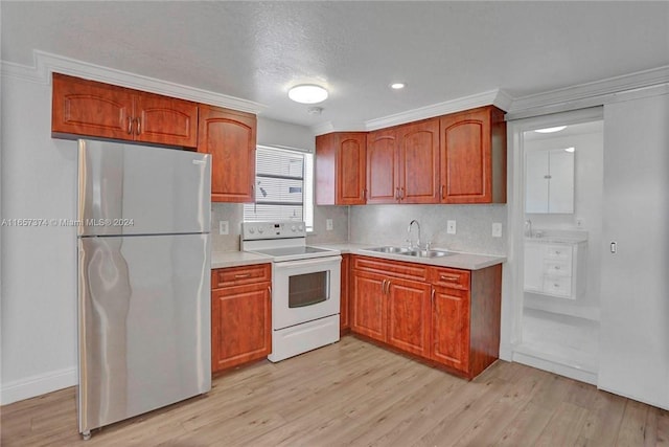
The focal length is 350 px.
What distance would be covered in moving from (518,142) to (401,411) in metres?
2.42

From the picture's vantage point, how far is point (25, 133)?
2387 millimetres

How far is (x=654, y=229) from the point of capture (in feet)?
7.68

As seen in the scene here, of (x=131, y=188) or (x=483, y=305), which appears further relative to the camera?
(x=483, y=305)

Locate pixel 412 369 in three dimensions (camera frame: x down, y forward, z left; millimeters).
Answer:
(1230, 2926, -659)

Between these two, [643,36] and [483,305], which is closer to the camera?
[643,36]

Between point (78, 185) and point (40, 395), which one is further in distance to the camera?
point (40, 395)

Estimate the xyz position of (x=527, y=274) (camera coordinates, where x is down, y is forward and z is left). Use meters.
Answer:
(0.65, 4.39, -2.45)

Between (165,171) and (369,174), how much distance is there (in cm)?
218

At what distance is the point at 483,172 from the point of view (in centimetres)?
287

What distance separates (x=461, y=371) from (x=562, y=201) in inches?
110

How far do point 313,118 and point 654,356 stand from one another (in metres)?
3.36

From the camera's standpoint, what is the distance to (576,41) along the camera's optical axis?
1904 mm

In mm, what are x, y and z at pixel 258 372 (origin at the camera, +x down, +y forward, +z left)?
(1220, 2842, 623)

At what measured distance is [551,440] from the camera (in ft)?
6.61

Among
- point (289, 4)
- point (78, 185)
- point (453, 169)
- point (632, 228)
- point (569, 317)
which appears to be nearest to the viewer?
point (289, 4)

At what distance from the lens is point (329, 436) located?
2.05m

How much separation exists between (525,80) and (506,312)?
1.94m

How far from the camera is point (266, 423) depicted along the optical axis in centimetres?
217

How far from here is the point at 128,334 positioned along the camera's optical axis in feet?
6.89

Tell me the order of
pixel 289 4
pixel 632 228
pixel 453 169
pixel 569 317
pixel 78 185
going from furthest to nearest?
pixel 569 317
pixel 453 169
pixel 632 228
pixel 78 185
pixel 289 4

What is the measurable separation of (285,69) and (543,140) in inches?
149

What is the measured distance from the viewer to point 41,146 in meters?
2.44
